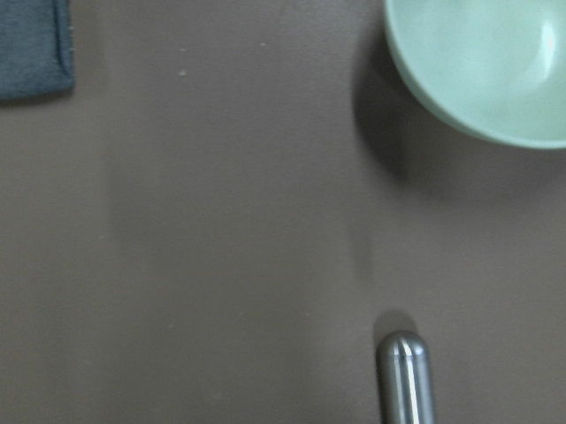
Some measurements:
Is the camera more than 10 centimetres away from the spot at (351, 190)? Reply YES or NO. YES.
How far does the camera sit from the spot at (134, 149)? 22.6 centimetres.
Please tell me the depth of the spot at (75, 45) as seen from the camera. 22.6 centimetres.
